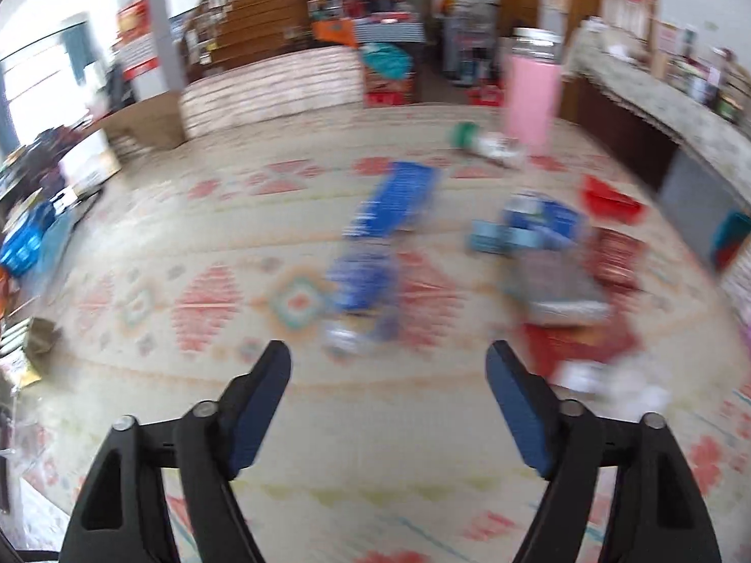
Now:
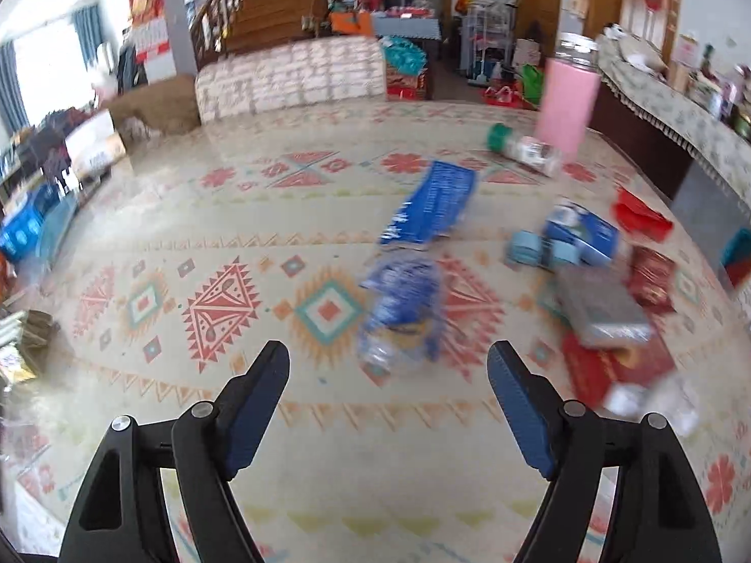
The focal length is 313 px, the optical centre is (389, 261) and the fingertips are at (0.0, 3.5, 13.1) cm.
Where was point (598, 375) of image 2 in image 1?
[551, 352]
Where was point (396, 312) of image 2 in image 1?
[353, 298]
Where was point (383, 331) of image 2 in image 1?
[346, 317]
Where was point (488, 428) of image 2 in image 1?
[445, 404]
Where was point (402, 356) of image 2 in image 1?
[363, 339]
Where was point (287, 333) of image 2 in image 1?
[263, 324]
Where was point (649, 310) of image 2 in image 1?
[612, 290]
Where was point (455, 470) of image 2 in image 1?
[412, 444]
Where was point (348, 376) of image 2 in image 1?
[315, 359]
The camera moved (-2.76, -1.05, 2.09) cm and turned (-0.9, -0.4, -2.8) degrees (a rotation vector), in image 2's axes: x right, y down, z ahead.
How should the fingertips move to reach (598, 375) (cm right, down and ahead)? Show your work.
In image 1: (551, 352)
Lens distortion: too large to triangulate
Depth ≈ 15.6 cm
Right of the camera ≈ 13.2 cm
Down from the camera ≈ 7.2 cm
Offset = (right, down, depth) - fingertips = (13.2, 7.2, 15.6) - (0.0, 3.5, 13.1) = (13.2, 3.7, 2.5) cm
Between the fingers? no
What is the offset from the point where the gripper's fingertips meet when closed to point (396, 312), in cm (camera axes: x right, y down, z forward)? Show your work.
In image 1: (353, 298)
Lens distortion: small
Without the rotation = (353, 298) rotated by (0.9, 0.4, 2.8) degrees = (354, 291)
Parallax in x = 354 - 396 = -42 px
Pixels from centre = 354 - 389 = -35 px
Depth = (focal length * move right - pixels from centre * move ahead) / parallax = (313 * (-2.76) - (-35) * 2.09) / (-42) = (-863.88 - (-73.15)) / (-42) = -790.73 / (-42) = 18.8 cm
Right of the camera = (x - centre x) * depth / focal length = (396 - 389) * 18.8 / 313 = 0.4 cm
Down from the camera = (y - centre y) * depth / focal length = (312 - 261) * 18.8 / 313 = 3.1 cm
Offset = (right, down, depth) - fingertips = (0.4, 3.1, 18.8) - (0.0, 3.5, 13.1) = (0.4, -0.4, 5.7) cm
Between the fingers? no
